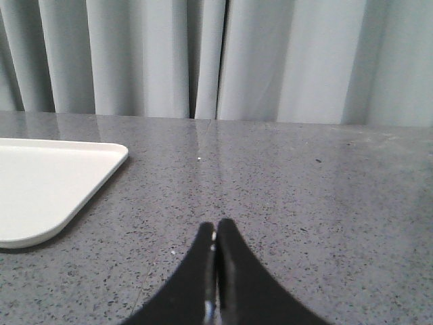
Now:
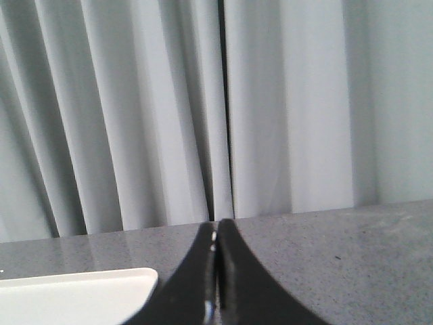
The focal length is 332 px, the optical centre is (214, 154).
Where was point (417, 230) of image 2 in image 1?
[402, 149]
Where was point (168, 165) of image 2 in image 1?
[152, 49]
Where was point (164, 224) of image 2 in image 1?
[141, 114]
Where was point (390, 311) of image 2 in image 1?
[367, 208]
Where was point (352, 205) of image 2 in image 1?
[339, 122]
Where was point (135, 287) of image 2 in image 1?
[102, 159]
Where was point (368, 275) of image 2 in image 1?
[347, 178]
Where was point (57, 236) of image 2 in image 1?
[21, 110]
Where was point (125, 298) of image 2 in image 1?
[89, 167]
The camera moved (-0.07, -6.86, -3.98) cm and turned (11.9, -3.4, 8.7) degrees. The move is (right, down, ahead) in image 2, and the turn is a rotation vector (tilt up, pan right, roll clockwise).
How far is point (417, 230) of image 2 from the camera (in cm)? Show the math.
Same point in image 1: (402, 149)
Lens distortion: small
Corrected for the turn = (402, 149) rotated by (-11.9, 3.4, -8.7) degrees = (433, 188)
Parallax in y = 188 − 230 = -42 px
Pixels from centre = 188 − 154 = 34 px
Depth = (focal length × move down − pixels from centre × move ahead) / parallax = (332 × (-6.86) − 34 × (-3.98)) / (-42) = (-2277.52 − (-135.32)) / (-42) = -2142.2 / (-42) = 51.0 cm
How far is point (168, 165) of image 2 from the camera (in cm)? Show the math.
Same point in image 1: (152, 49)
Lens distortion: small
Corrected for the turn = (152, 49) rotated by (-11.9, 3.4, -8.7) degrees = (165, 130)
Parallax in y = 130 − 165 = -35 px
Pixels from centre = 130 − 154 = -24 px
Depth = (focal length × move down − pixels from centre × move ahead) / parallax = (332 × (-6.86) − (-24) × (-3.98)) / (-35) = (-2277.52 − 95.52) / (-35) = -2373.04 / (-35) = 67.8 cm
